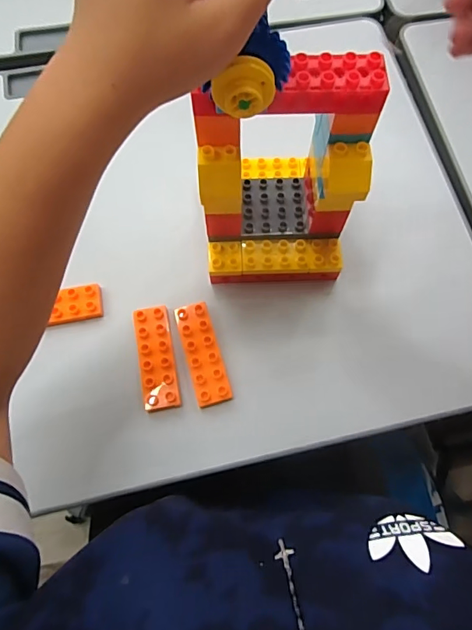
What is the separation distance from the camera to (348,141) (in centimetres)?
31.9

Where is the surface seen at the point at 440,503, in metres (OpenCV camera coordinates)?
(0.358, 0.324, 0.760)

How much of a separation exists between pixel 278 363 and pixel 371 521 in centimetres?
17.6

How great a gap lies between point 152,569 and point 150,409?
0.167 meters

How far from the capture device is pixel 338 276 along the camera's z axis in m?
0.440

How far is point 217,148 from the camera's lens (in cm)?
31.6

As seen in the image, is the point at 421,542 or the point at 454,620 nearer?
the point at 454,620

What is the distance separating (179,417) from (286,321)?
0.448ft

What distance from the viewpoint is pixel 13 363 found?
0.276m

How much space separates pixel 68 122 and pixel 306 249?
263 mm

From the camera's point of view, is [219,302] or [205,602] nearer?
[205,602]

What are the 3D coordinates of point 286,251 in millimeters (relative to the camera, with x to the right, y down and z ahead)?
(50, -61, 418)

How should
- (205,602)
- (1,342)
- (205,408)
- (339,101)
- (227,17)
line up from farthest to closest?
1. (205,408)
2. (339,101)
3. (1,342)
4. (205,602)
5. (227,17)

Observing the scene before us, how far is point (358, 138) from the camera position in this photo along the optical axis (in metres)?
0.317

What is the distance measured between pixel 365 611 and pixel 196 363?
0.233 m

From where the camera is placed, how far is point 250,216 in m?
0.424

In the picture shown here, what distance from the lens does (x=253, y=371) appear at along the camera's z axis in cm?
41.5

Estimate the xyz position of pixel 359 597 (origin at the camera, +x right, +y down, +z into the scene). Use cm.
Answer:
(6.3, 14.3, 22.5)

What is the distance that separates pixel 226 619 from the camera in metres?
0.220

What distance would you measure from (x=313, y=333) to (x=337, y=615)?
0.812 ft

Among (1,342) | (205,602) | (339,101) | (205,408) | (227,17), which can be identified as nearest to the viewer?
(227,17)

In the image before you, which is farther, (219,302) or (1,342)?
(219,302)

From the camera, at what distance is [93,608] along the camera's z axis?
221 millimetres
